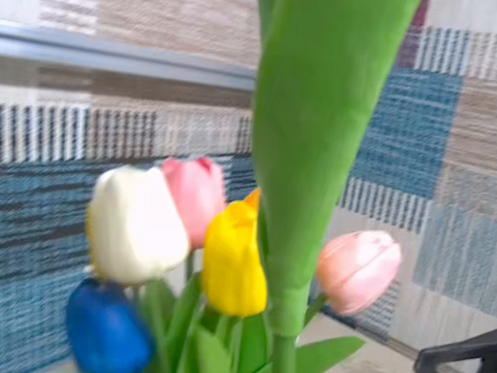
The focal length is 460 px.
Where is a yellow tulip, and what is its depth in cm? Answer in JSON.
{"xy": [230, 257], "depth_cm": 18.4}
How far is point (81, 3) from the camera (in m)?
0.526
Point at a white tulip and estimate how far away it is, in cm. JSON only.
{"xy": [135, 226], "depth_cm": 17.6}
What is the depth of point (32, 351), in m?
0.612
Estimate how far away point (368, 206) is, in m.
0.851
